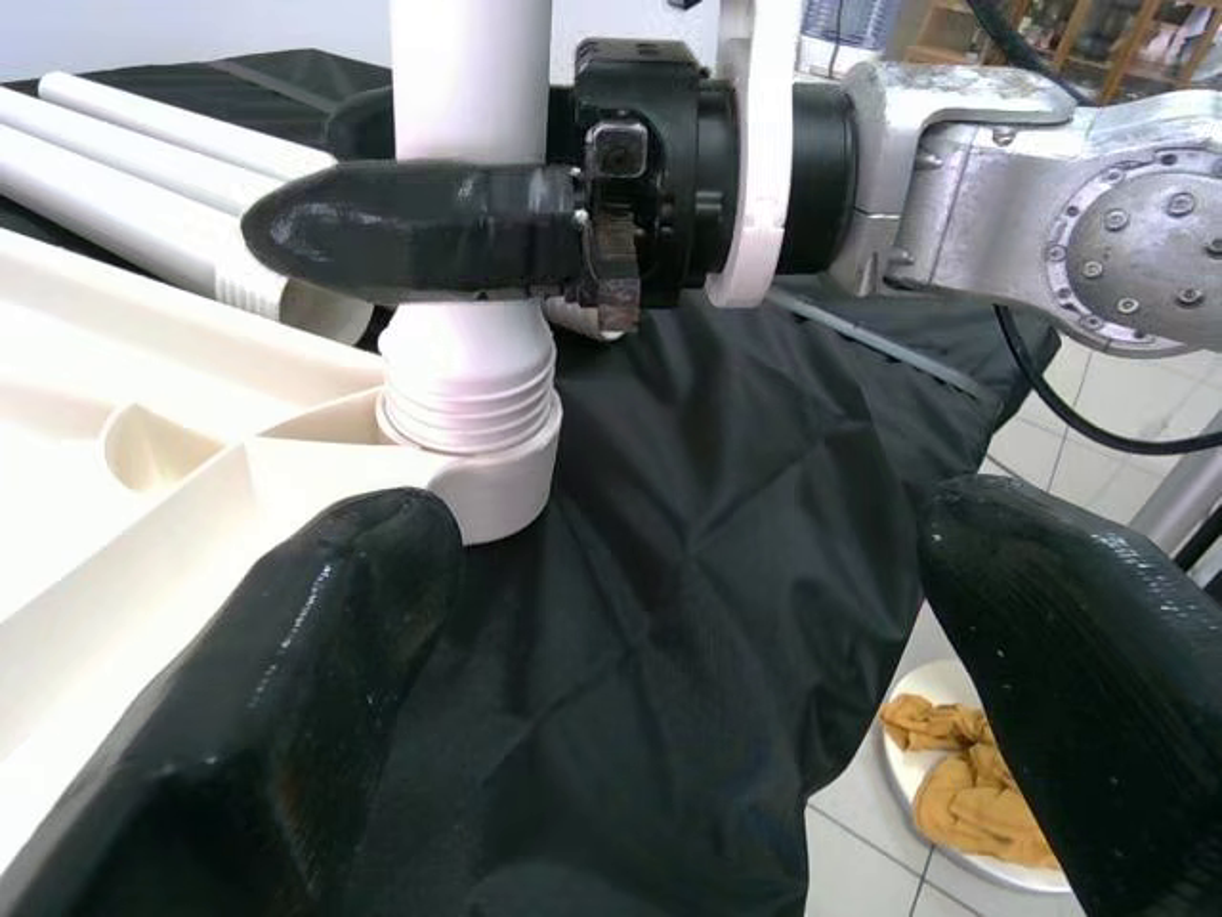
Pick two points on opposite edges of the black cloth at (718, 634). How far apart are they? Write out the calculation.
Real span ≈ 14.1 cm
Endpoints: (504, 543), (876, 701)
Span in the image = √((876 - 504)² + (701 - 543)²) = 404 px
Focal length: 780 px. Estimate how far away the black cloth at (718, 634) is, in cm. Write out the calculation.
Depth = focal length × real span / span in the image = 780 × 14.1 / 404 = 27.2 cm
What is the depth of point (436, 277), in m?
0.162
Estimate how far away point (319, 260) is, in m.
0.159
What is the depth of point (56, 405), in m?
0.266
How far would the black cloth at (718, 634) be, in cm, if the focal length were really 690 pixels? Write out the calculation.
Depth = focal length × real span / span in the image = 690 × 14.1 / 404 = 24.1 cm
